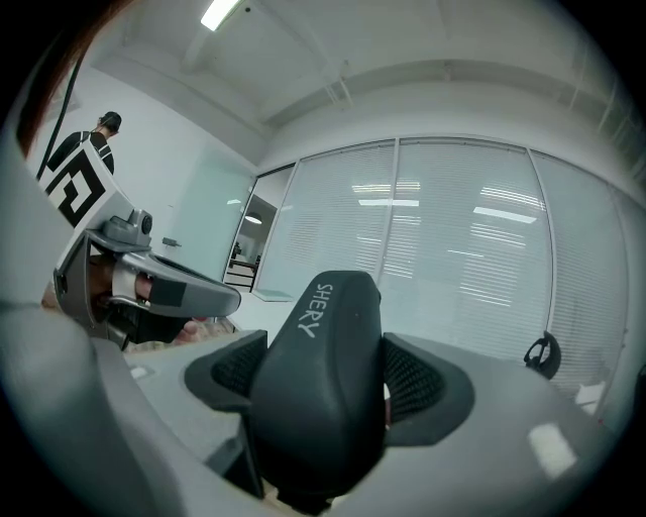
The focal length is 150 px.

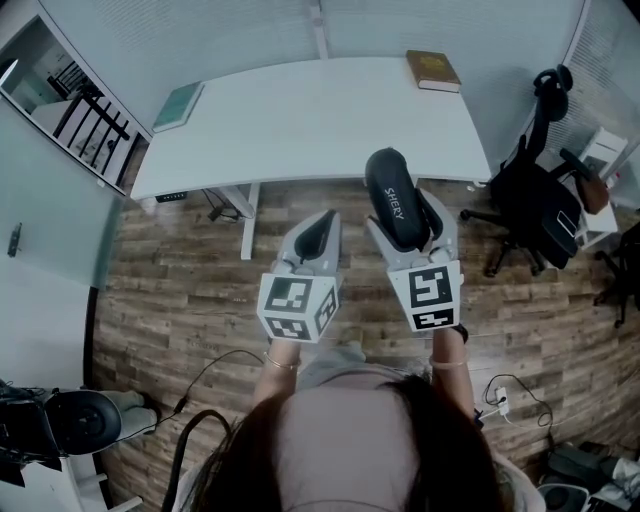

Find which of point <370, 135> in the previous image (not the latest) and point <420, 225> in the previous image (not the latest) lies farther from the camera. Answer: Point <370, 135> in the previous image (not the latest)
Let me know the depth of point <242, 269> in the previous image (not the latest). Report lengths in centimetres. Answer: Roughly 282 cm
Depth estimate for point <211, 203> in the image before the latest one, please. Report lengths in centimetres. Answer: Roughly 173 cm
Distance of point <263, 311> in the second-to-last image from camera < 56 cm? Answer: No
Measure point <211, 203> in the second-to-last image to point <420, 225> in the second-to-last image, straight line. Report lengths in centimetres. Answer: Roughly 236 cm
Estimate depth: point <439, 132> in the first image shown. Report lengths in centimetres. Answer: Roughly 85 cm
